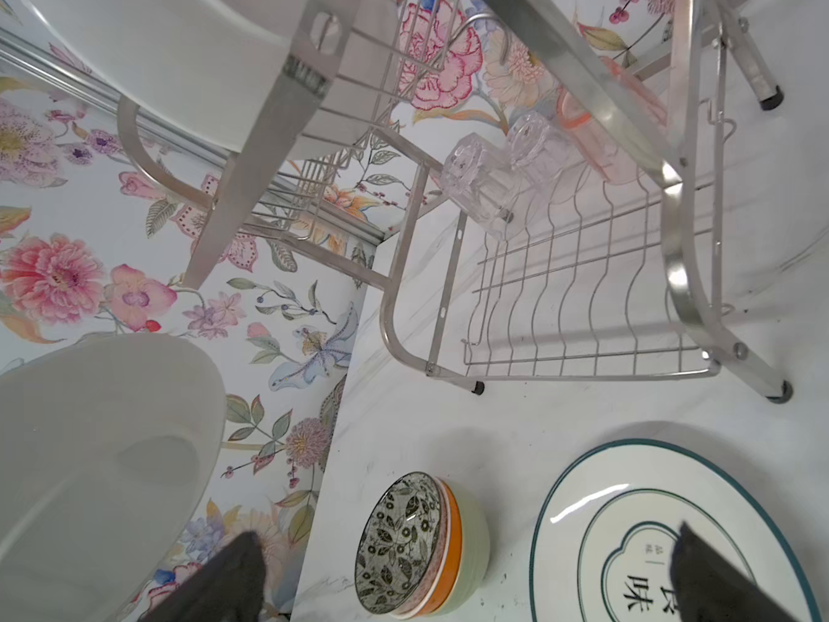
Question: With the camera as the reference point, is the patterned bowl at pixel [398, 542] farther or closer than the white plate at pixel [43, 493]?
Answer: Farther

Question: Is the white plate at pixel [43, 493] to the left or right of the patterned bowl at pixel [398, 542] in the image?
Answer: Left

